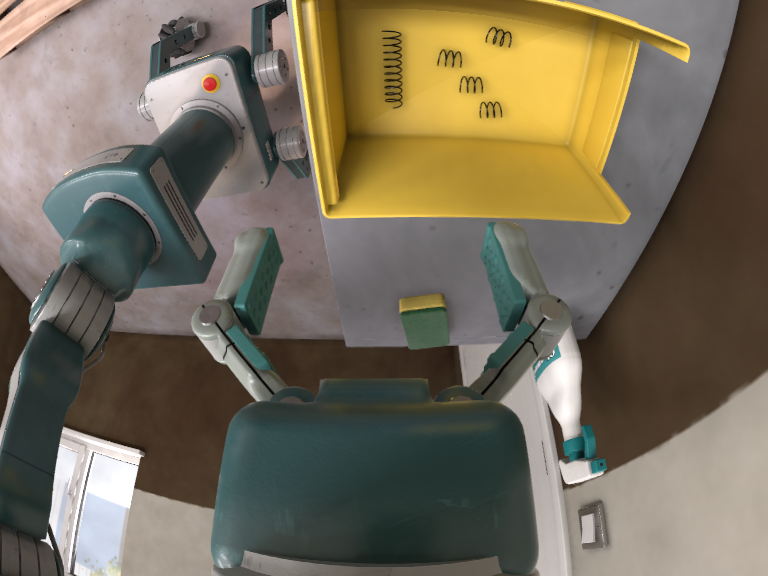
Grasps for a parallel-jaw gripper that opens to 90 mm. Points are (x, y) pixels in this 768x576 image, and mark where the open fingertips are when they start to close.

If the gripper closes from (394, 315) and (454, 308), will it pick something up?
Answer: Yes

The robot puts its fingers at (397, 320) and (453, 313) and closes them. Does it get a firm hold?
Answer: Yes

